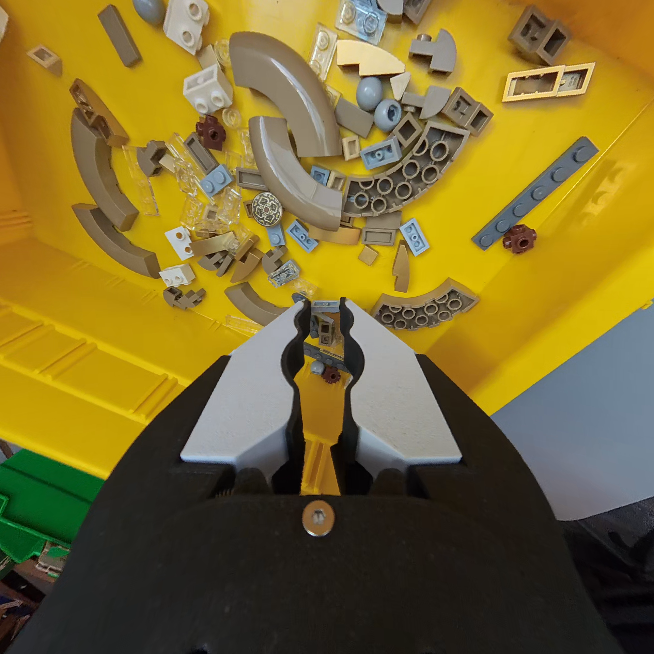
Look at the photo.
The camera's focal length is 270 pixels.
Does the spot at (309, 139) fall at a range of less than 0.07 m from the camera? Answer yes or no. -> No.
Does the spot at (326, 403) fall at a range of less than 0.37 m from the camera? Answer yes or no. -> Yes.
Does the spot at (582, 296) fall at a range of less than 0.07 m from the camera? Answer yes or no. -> No.
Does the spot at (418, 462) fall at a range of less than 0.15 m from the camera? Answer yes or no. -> Yes.
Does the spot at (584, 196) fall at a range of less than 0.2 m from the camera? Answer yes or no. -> Yes.
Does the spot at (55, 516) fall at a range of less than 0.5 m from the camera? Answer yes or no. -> Yes.
